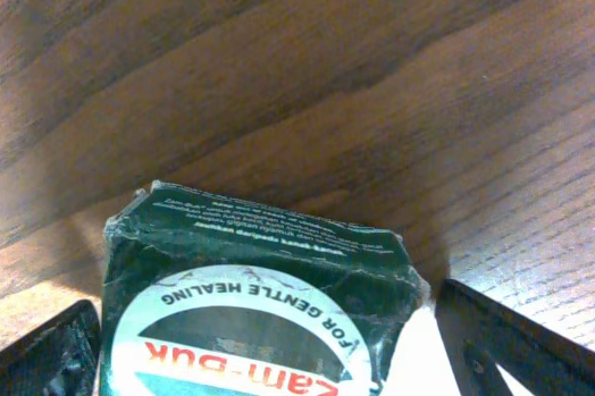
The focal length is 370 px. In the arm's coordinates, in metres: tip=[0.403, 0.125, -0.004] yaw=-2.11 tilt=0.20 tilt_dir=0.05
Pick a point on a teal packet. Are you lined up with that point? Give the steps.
Teal packet: at (262, 295)
Spot straight below the gripper: (256, 325)
Error right in the picture ≈ 0.003 m
Error up in the picture ≈ 0.020 m
Picture right, in the arm's axes = (cos(yaw), sin(yaw)) = (cos(-2.11), sin(-2.11)) = (-0.513, -0.858)
Picture up, in the arm's axes = (-sin(yaw), cos(yaw)) = (0.858, -0.513)
Move = error right × picture right + error up × picture up = 0.003 × (-0.513, -0.858) + 0.020 × (0.858, -0.513) = (0.016, -0.013) m
Goal = tip + move = (0.403, 0.125) + (0.016, -0.013) = (0.419, 0.112) m
Distance to move = √(0.016² + (-0.013)²) = 0.021 m
Lined up (within 0.02 m)? 0.021 ≥ 0.02, so no
